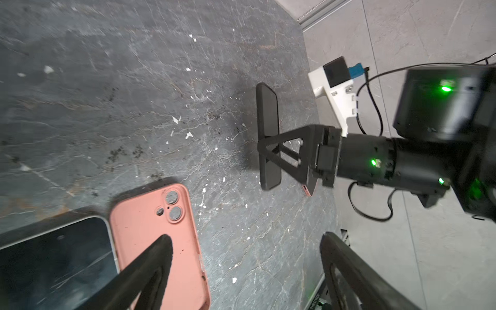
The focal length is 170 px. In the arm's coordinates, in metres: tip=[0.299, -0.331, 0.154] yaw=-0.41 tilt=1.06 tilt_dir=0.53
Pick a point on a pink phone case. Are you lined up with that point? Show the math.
Pink phone case: pixel (138, 225)
Where the gripper would land, going straight down: (155, 228)
Offset right in the image ≈ -0.016 m
Offset up in the image ≈ 0.004 m
Image right, in the arm's axes = (cos(yaw), sin(yaw)) = (cos(-0.41), sin(-0.41)) = (0.917, -0.399)
Image up, in the arm's axes = (-sin(yaw), cos(yaw)) = (0.399, 0.917)
Move = offset right × image right + offset up × image up = -0.016 × (0.917, -0.399) + 0.004 × (0.399, 0.917) = (-0.013, 0.010) m
Target = tip + move = (0.299, -0.331) + (-0.013, 0.010) = (0.286, -0.321) m
Distance to move = √((-0.013)² + 0.010²) = 0.016 m
Lined up (within 0.02 m)? 0.016 < 0.02, so yes
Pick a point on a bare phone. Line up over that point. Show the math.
Bare phone: pixel (269, 106)
Where the gripper would land, going straight down: (155, 228)
Offset right in the image ≈ 0.113 m
Offset up in the image ≈ 0.156 m
Image right, in the arm's axes = (cos(yaw), sin(yaw)) = (cos(-0.41), sin(-0.41)) = (0.917, -0.399)
Image up, in the arm's axes = (-sin(yaw), cos(yaw)) = (0.399, 0.917)
Move = offset right × image right + offset up × image up = 0.113 × (0.917, -0.399) + 0.156 × (0.399, 0.917) = (0.166, 0.098) m
Target = tip + move = (0.299, -0.331) + (0.166, 0.098) = (0.465, -0.233) m
Distance to move = √(0.166² + 0.098²) = 0.193 m
Lined up to begin with (within 0.02 m)? 0.193 ≥ 0.02, so no
